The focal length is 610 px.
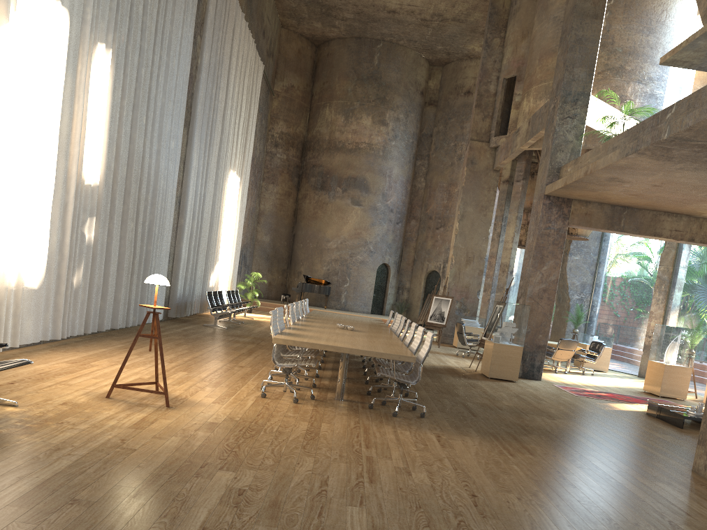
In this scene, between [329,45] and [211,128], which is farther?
[329,45]

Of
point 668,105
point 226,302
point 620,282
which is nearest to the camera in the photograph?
point 668,105

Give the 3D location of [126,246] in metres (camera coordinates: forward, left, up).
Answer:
(11.02, 4.03, 0.32)

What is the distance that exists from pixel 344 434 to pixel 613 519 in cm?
251

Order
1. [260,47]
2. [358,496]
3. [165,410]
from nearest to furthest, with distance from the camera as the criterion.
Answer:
[358,496], [165,410], [260,47]

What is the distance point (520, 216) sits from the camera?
19.2 metres

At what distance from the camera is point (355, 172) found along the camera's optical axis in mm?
26508

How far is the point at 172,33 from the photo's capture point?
12518mm

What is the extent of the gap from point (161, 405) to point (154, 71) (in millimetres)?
7754

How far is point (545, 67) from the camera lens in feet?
55.7

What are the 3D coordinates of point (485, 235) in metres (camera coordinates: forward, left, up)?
(19.97, -4.24, 0.92)

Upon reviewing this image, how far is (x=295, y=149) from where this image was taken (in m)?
27.7

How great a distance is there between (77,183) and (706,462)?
8745mm

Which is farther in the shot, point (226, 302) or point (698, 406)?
point (226, 302)

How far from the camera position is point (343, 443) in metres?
5.50

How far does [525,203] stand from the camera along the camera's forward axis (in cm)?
2168

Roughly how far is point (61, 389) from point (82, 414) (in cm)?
99

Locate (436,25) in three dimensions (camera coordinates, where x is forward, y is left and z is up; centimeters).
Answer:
(2460, -312, 894)

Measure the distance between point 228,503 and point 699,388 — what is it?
31616 millimetres

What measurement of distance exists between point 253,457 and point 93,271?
631 centimetres

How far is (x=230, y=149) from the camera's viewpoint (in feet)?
62.2

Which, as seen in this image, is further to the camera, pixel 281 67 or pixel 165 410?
pixel 281 67

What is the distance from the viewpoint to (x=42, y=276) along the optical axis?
8.27 metres
